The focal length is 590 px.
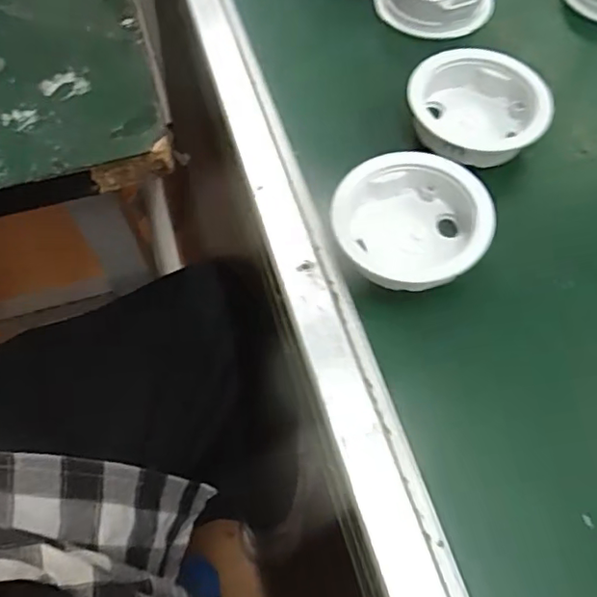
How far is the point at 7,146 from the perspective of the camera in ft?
1.205

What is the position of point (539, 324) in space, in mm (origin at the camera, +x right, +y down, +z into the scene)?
(303, 32, 740)

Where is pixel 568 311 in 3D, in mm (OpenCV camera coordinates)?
(334, 16, 729)

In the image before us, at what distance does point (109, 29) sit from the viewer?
0.415 meters

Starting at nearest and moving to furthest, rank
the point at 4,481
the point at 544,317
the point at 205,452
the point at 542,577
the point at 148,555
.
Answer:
the point at 4,481 → the point at 148,555 → the point at 205,452 → the point at 542,577 → the point at 544,317

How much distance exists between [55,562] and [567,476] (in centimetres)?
59.2

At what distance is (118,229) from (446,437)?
490 mm

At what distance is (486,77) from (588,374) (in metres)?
0.515

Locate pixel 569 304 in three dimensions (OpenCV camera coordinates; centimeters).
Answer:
(33.5, 0.8, 72.8)

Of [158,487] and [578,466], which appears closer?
[158,487]

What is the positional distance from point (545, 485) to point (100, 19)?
679mm

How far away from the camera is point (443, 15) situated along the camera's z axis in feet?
1.169

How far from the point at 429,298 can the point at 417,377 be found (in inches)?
4.13

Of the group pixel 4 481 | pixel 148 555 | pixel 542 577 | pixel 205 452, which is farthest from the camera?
pixel 542 577

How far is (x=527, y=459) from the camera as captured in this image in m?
0.729

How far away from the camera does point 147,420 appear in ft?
1.659

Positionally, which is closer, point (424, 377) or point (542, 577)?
point (542, 577)

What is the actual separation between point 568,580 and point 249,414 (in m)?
0.426

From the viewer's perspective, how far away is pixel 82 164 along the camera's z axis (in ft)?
1.169

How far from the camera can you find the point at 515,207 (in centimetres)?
71.1

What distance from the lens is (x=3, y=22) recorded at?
16.79 inches

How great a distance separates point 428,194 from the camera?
0.298m

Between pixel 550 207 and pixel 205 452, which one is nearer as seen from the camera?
pixel 205 452
